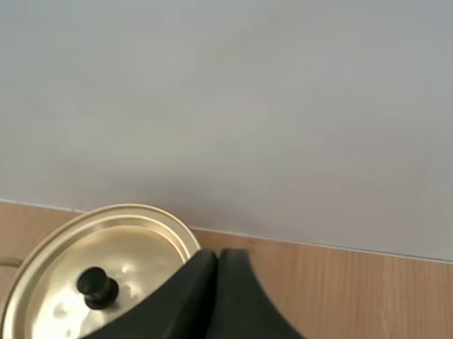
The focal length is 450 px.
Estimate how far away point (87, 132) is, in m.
0.37
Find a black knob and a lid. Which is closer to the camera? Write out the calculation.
Black knob: pixel (99, 289), depth: about 34.6 cm
Lid: pixel (116, 252), depth: about 39.5 cm
Depths: 34.6 < 39.5
Closer to the camera: black knob
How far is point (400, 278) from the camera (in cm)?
41.6
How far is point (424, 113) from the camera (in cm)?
27.3
